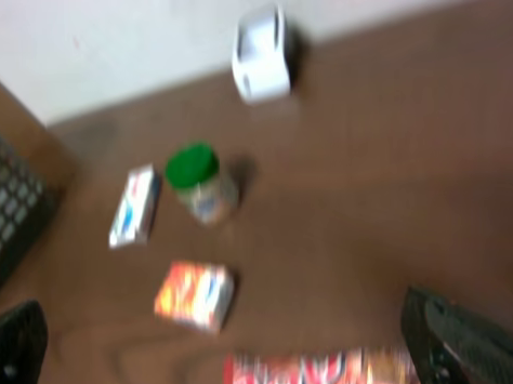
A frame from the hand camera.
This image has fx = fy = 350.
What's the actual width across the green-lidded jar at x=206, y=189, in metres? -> 0.058 m
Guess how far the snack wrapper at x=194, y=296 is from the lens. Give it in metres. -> 0.358 m
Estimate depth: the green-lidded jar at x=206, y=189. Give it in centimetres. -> 40.3 cm
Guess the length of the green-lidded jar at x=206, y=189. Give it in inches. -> 3.8 in
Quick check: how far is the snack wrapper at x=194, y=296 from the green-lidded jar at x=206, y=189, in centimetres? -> 11.9 cm
